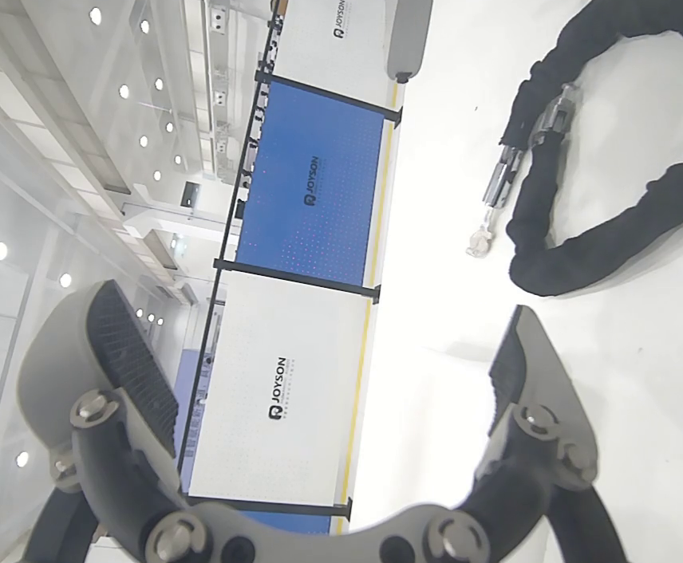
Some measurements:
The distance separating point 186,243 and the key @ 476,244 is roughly 6.09 metres.
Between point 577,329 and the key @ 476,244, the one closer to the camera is point 577,329.
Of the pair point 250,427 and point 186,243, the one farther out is point 186,243.
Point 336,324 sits 2.74 metres from the camera.
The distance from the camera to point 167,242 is 5.81 metres.
